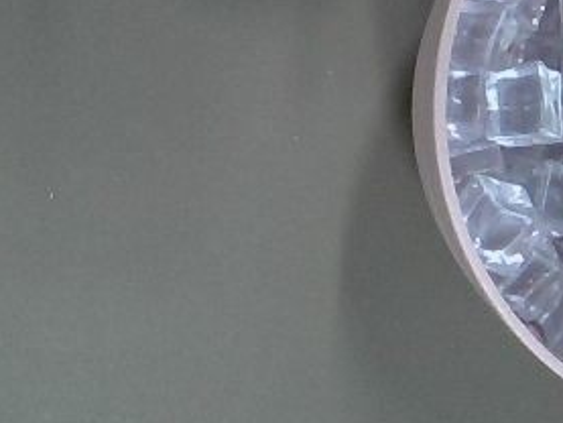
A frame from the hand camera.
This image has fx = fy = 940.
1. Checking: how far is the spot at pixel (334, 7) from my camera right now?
359 mm.
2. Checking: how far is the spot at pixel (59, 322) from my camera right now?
346 mm.
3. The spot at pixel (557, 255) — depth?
315 mm.
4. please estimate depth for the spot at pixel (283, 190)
360 mm.
